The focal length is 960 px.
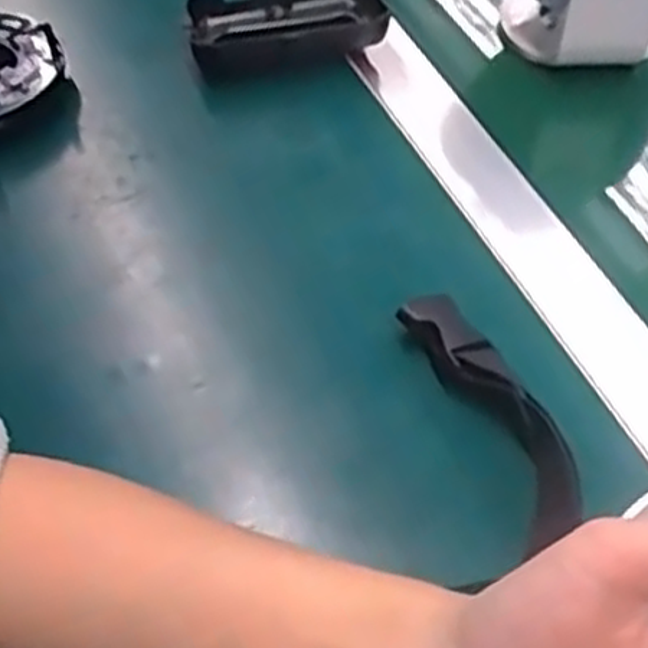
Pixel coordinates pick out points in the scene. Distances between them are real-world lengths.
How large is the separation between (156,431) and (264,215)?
12.7 centimetres

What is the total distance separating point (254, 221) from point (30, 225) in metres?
0.114

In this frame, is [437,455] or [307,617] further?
[437,455]

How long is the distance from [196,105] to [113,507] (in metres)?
0.298

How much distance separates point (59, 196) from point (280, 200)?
11.5 cm

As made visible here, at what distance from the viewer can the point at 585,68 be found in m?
0.554

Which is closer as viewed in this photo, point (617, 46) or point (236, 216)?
point (236, 216)

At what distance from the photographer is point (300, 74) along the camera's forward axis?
0.541m

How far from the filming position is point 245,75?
1.782 feet

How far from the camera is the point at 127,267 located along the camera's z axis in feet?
1.538

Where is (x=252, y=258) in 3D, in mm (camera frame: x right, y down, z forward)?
(-34, -30, 465)

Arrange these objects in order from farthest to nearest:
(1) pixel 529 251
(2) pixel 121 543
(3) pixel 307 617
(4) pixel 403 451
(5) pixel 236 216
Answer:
(1) pixel 529 251
(5) pixel 236 216
(4) pixel 403 451
(2) pixel 121 543
(3) pixel 307 617

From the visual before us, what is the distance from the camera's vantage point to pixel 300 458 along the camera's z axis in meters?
0.407

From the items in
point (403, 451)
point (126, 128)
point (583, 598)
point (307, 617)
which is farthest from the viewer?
point (126, 128)

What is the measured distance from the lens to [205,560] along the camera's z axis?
0.906 ft

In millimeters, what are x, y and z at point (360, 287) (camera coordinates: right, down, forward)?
(17, -16, 457)

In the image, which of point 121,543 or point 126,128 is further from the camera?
point 126,128

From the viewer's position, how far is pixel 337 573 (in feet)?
0.860

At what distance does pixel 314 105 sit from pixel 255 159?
47 mm

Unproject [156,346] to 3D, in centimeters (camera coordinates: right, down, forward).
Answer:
(-7.6, 1.1, 43.7)

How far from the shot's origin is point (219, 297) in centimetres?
45.2

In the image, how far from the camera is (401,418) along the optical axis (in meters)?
0.421

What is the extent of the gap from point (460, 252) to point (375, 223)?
0.043m
